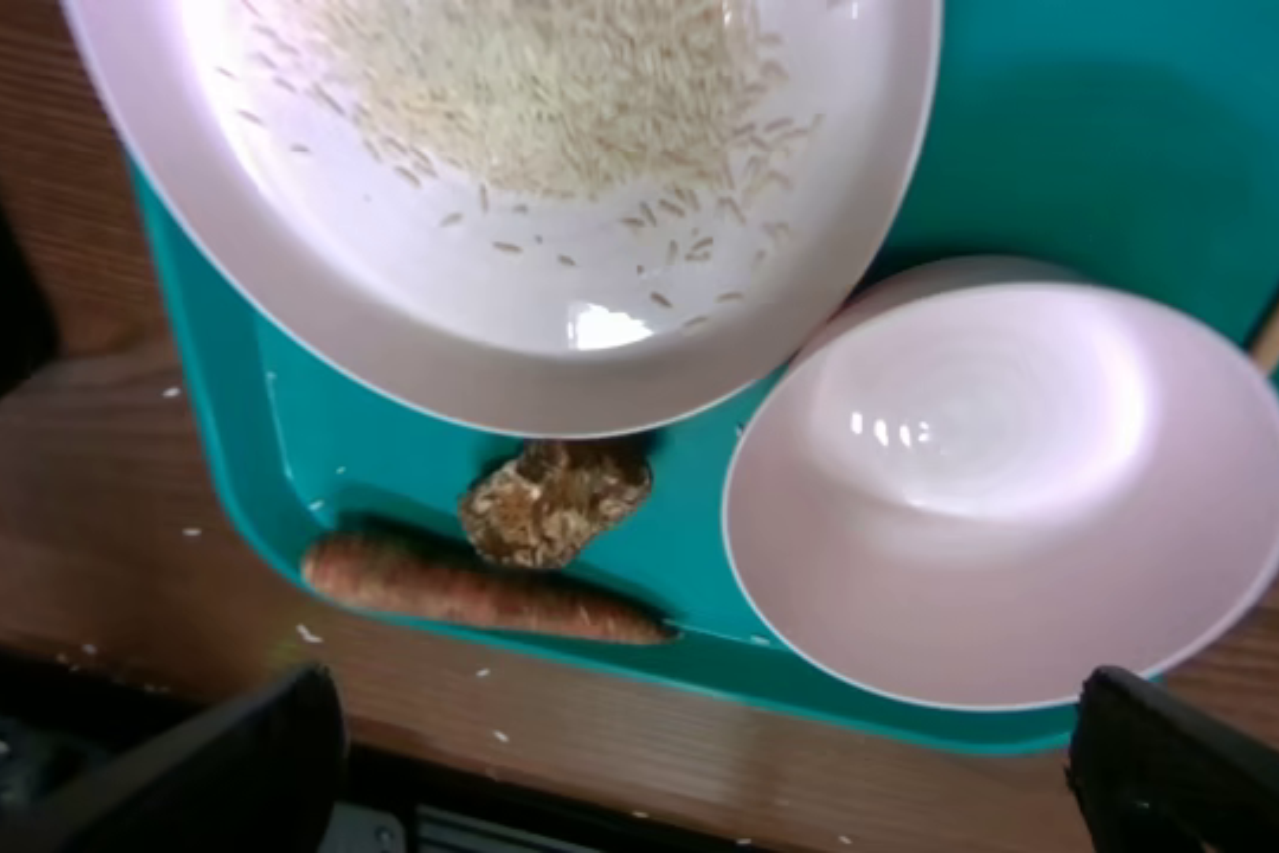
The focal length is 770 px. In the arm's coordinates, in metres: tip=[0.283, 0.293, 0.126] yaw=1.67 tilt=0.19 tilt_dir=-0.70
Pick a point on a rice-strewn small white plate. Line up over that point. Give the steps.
Rice-strewn small white plate: pixel (579, 335)
Where the gripper would land: (772, 325)
Error right in the image ≈ -0.055 m
Error up in the image ≈ -0.014 m
Image right, in the arm's axes = (cos(yaw), sin(yaw)) = (cos(1.67), sin(1.67)) = (-0.099, 0.995)
Image up, in the arm's axes = (-sin(yaw), cos(yaw)) = (-0.995, -0.099)
Move = error right × image right + error up × image up = -0.055 × (-0.099, 0.995) + (-0.014) × (-0.995, -0.099) = (0.019, -0.053) m
Goal = tip + move = (0.283, 0.293) + (0.019, -0.053) = (0.302, 0.240) m
Length of the move = √(0.019² + (-0.053)²) = 0.056 m
Lined up before moving (within 0.02 m)? 0.056 ≥ 0.02, so no
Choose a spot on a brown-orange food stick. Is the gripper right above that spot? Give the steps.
Brown-orange food stick: pixel (373, 569)
Where the gripper would land: (772, 325)
Error right in the image ≈ -0.130 m
Error up in the image ≈ -0.101 m
Image right, in the arm's axes = (cos(yaw), sin(yaw)) = (cos(1.67), sin(1.67)) = (-0.099, 0.995)
Image up, in the arm's axes = (-sin(yaw), cos(yaw)) = (-0.995, -0.099)
Move = error right × image right + error up × image up = -0.130 × (-0.099, 0.995) + (-0.101) × (-0.995, -0.099) = (0.113, -0.119) m
Goal = tip + move = (0.283, 0.293) + (0.113, -0.119) = (0.396, 0.174) m
Length of the move = √(0.113² + (-0.119)²) = 0.164 m
Lined up (within 0.02 m)? 0.164 ≥ 0.02, so no
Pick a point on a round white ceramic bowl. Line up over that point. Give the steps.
Round white ceramic bowl: pixel (1014, 484)
Where the gripper would land: (772, 325)
Error right in the image ≈ 0.071 m
Error up in the image ≈ -0.051 m
Image right, in the arm's axes = (cos(yaw), sin(yaw)) = (cos(1.67), sin(1.67)) = (-0.099, 0.995)
Image up, in the arm's axes = (-sin(yaw), cos(yaw)) = (-0.995, -0.099)
Move = error right × image right + error up × image up = 0.071 × (-0.099, 0.995) + (-0.051) × (-0.995, -0.099) = (0.044, 0.076) m
Goal = tip + move = (0.283, 0.293) + (0.044, 0.076) = (0.327, 0.369) m
Length of the move = √(0.044² + 0.076²) = 0.088 m
Lined up before moving (within 0.02 m)? 0.088 ≥ 0.02, so no
